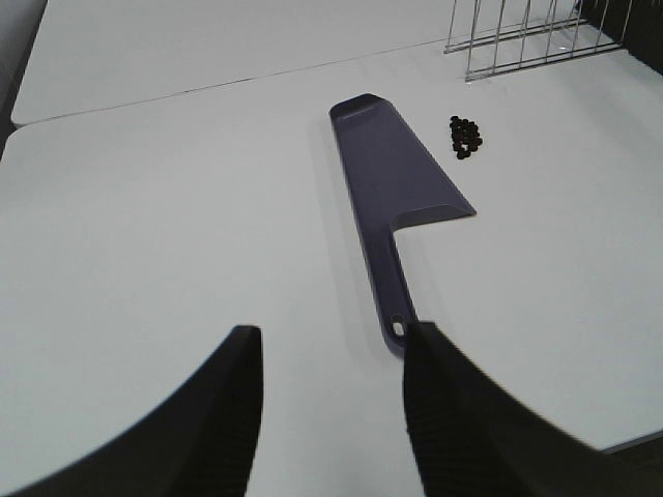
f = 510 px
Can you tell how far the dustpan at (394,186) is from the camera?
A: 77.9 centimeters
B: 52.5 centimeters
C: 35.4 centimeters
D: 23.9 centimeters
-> B
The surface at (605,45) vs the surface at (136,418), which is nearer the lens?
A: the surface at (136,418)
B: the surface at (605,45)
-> A
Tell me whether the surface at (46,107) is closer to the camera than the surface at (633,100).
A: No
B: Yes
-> A
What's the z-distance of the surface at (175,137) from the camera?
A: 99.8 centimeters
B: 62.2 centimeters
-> B
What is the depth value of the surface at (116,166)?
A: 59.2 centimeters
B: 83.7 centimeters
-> A
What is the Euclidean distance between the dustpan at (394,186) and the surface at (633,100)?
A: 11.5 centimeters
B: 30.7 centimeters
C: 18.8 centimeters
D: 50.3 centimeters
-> B
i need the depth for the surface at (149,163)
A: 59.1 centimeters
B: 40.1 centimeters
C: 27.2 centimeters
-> A
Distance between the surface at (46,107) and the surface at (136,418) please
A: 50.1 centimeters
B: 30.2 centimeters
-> A
